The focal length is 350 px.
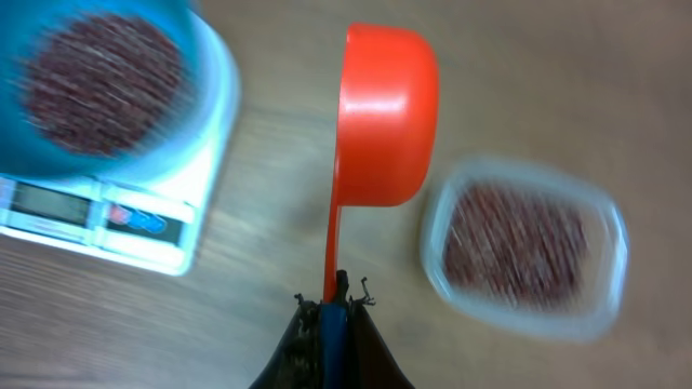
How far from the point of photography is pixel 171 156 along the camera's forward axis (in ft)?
0.917

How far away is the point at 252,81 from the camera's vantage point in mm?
325

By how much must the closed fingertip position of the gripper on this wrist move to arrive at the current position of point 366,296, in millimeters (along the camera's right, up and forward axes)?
(21, -61, 228)

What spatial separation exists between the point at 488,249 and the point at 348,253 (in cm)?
12.1

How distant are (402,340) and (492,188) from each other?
0.161 m

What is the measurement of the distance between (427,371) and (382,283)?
92mm

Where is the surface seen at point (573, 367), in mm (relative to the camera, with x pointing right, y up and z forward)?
(227, -172, 342)

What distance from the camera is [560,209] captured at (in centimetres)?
30.4

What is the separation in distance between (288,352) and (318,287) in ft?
0.853

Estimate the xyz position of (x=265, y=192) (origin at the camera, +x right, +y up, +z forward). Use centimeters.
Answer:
(-7.1, 0.0, 31.9)

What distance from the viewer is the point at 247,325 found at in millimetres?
309

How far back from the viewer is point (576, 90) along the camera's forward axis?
14.39 inches

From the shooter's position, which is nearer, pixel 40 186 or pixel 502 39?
pixel 40 186

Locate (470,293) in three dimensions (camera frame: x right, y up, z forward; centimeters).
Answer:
(10.5, -8.3, 28.8)

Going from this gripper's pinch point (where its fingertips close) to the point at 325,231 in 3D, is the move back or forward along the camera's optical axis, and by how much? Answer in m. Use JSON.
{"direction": "forward", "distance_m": 0.229}

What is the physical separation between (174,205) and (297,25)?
0.202 metres

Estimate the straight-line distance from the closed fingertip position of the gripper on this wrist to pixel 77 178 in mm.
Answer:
220

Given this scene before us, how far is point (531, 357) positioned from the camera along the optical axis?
0.337 m

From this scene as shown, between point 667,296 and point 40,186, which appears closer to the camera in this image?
point 40,186

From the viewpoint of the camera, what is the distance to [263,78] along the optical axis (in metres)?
0.327

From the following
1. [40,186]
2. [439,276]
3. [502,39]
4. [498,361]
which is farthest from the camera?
[502,39]

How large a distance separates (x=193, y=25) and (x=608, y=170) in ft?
1.352

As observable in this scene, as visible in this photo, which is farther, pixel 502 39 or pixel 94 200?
pixel 502 39

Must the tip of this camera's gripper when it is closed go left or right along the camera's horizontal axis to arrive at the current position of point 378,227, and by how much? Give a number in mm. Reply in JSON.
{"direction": "right", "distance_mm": 34}

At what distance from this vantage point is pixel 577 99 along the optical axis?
365mm

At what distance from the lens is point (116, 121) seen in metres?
0.264

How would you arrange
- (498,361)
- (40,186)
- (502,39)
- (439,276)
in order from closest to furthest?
(439,276)
(40,186)
(498,361)
(502,39)
